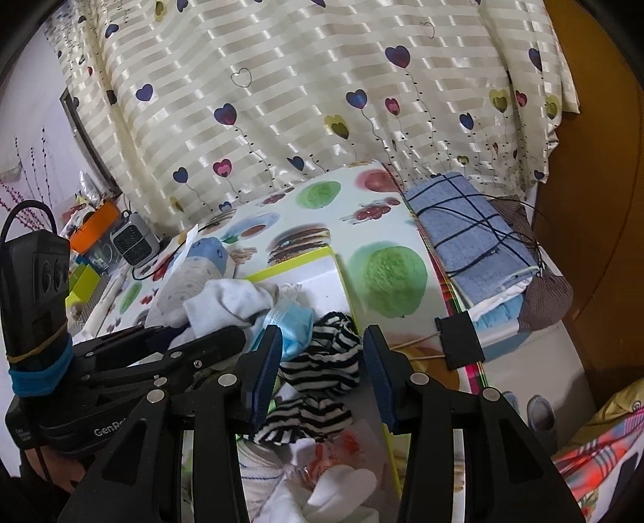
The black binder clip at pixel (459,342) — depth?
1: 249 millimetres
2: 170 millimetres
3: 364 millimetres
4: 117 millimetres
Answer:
2
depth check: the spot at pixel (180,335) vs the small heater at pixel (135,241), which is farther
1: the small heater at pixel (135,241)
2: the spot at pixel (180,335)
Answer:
1
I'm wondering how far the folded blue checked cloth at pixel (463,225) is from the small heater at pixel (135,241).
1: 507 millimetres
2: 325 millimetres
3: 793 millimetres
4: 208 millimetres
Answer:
3
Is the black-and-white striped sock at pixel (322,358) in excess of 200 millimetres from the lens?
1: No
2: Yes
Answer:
1
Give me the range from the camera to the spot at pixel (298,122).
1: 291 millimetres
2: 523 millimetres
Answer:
2
